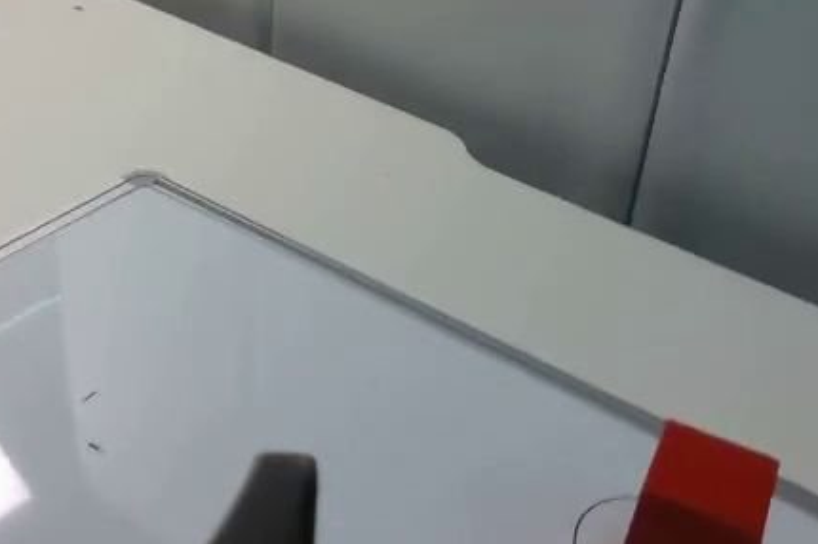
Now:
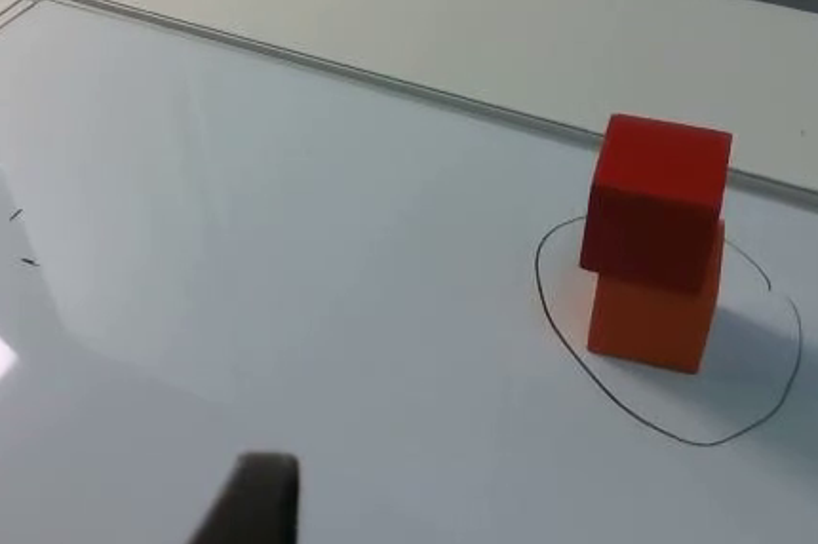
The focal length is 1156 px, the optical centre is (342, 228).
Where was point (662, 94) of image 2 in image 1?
[713, 383]
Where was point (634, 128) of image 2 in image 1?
[689, 439]
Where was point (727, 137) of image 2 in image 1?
[775, 465]
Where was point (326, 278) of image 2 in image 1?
[371, 515]
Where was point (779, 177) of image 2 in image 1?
[817, 490]
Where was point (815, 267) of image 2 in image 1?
out of view
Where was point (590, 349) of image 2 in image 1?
out of view
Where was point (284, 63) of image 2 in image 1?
[358, 287]
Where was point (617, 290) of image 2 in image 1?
out of view
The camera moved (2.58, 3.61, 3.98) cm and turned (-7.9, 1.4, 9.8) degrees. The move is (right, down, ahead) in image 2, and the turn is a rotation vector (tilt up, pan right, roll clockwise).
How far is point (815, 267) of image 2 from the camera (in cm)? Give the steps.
Match in image 1: out of view, so can't triangulate
Depth by eye ≈ 55.8 cm
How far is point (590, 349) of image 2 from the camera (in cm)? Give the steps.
Match in image 1: out of view, so can't triangulate
Depth by eye ≈ 52.0 cm
